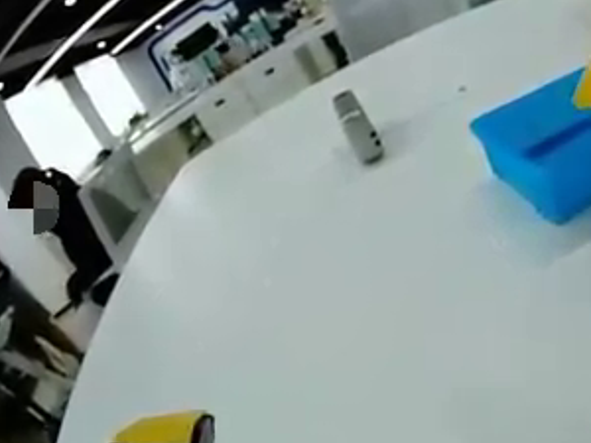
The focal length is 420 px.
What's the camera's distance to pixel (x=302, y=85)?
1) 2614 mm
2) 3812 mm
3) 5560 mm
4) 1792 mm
1)
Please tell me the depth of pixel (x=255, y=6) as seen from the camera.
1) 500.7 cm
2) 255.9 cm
1)
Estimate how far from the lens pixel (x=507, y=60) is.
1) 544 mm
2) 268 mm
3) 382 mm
1)
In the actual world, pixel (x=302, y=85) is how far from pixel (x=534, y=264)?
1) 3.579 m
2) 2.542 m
2)
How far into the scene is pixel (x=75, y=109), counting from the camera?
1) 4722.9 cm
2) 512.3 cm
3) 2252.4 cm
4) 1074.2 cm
2)
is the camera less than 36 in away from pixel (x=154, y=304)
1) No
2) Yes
2)
